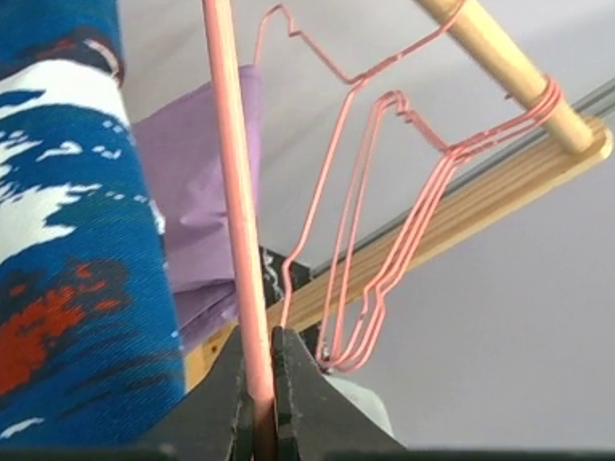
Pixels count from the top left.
**Say which is more distant from the camera: the surface at <366, 174> or the surface at <0, 79>.**
the surface at <366, 174>

**How much distance lies between the surface at <134, 365> and the surface at <366, 174>, point to point? No need to be exact. Say it as you would aloud.**
ninety-one centimetres

**What is the distance between the camera and the surface at <40, 58>? No need to be exact. Say it as you would aloud.**
eighteen centimetres

